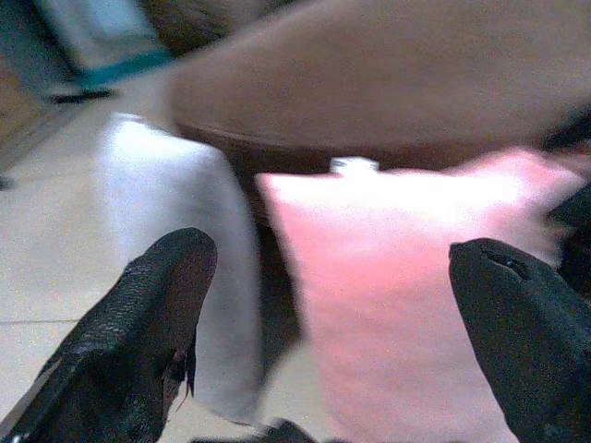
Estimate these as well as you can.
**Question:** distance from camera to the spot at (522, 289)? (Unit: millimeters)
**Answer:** 72 millimeters.

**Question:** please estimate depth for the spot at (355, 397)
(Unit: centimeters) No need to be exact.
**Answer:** 39 centimeters.

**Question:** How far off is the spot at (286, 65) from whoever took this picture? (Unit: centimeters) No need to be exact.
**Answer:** 40 centimeters.

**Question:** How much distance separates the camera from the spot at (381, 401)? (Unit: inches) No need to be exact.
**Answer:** 15 inches.

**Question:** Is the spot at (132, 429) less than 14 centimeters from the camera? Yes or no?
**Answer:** Yes.

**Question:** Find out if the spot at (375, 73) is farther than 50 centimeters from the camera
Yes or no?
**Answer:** No.

